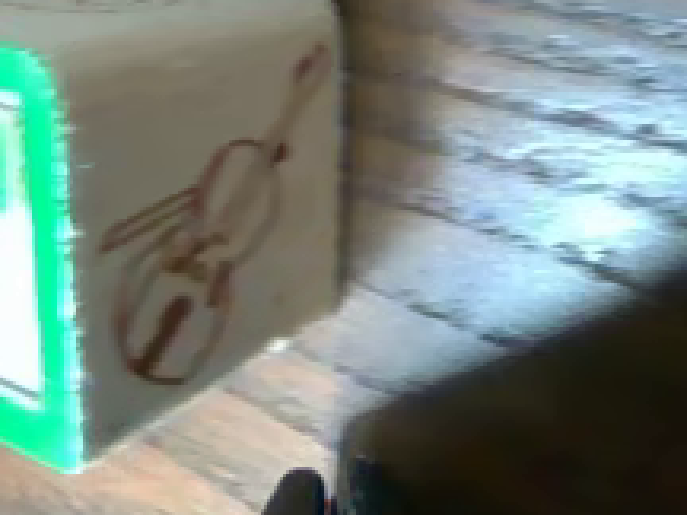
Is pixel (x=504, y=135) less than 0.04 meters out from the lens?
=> No.
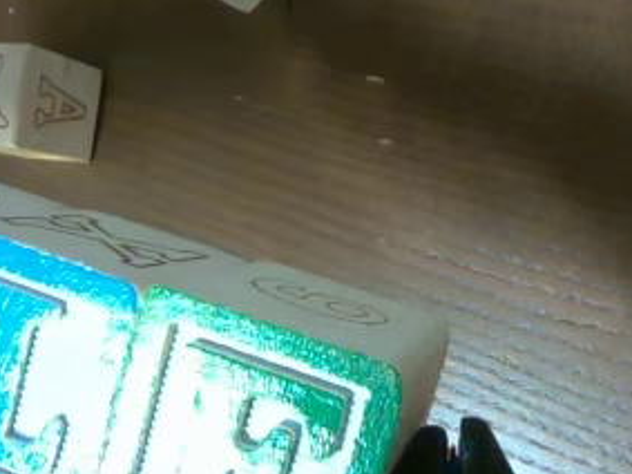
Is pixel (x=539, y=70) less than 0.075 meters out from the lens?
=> No.
